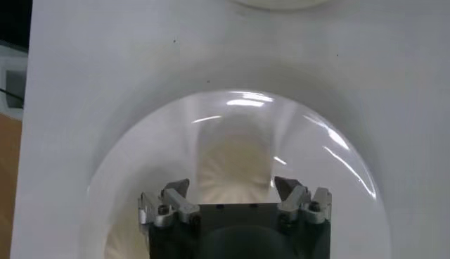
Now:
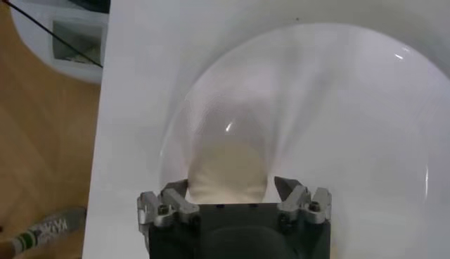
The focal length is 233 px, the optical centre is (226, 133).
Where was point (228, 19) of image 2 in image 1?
[143, 87]
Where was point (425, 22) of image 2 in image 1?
[322, 77]
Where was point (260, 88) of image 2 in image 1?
[176, 151]
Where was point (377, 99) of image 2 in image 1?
[288, 151]
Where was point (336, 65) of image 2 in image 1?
[245, 124]
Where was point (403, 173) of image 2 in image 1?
hidden
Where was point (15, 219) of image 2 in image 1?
out of view
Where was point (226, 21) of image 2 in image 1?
[140, 89]
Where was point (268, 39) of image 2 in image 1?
[176, 107]
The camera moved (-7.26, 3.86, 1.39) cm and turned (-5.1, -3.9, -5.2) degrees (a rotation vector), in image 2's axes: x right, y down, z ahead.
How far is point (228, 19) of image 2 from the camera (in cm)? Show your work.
In image 1: (143, 87)
Lens distortion: small
Corrected for the turn = (143, 87) rotated by (5.1, 3.9, 5.2) degrees = (164, 60)
Parallax in x = 164 - 228 = -64 px
Pixels from centre = 164 - 226 = -62 px
Depth = (focal length · move right - pixels from centre · move ahead) / parallax = (233 · (-7.26) - (-62) · 1.39) / (-64) = (-1691.58 - (-86.18)) / (-64) = -1605.4 / (-64) = 25.1 cm
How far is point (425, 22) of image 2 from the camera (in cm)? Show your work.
In image 1: (322, 77)
Lens distortion: small
Corrected for the turn = (322, 77) rotated by (5.1, 3.9, 5.2) degrees = (350, 63)
Parallax in x = 350 - 425 = -75 px
Pixels from centre = 350 - 226 = 124 px
Depth = (focal length · move right - pixels from centre · move ahead) / parallax = (233 · (-7.26) - 124 · 1.39) / (-75) = (-1691.58 - 172.36) / (-75) = -1863.94 / (-75) = 24.9 cm
